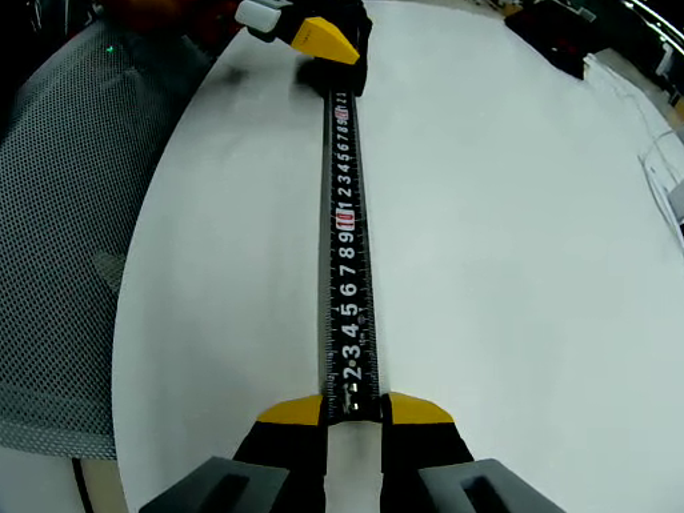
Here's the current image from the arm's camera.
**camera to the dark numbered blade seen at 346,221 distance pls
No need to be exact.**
15 centimetres

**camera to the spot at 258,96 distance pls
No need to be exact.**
22 centimetres

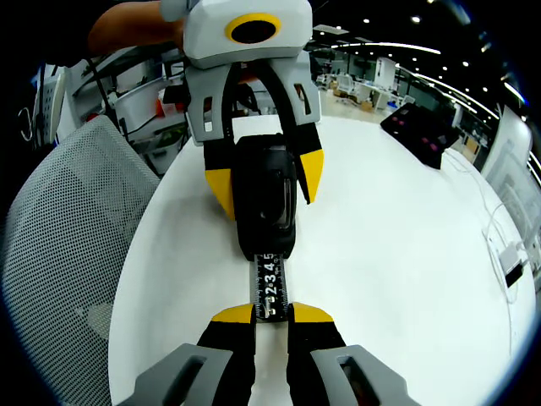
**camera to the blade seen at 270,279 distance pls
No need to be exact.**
13 centimetres

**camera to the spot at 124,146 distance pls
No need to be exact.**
20 centimetres

